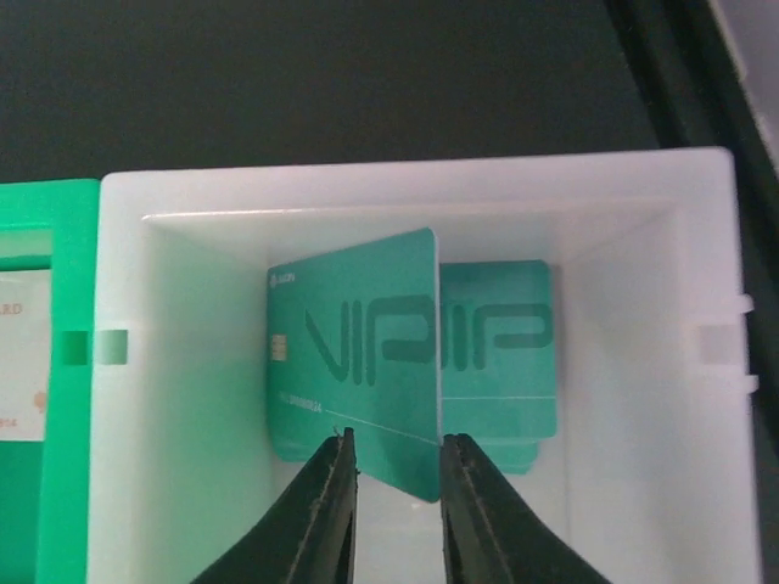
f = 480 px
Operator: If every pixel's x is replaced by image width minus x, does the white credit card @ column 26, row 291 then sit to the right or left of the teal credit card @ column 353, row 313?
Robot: right
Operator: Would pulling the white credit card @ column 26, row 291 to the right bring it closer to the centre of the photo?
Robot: yes
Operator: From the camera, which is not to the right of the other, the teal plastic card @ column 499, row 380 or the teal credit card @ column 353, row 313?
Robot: the teal credit card
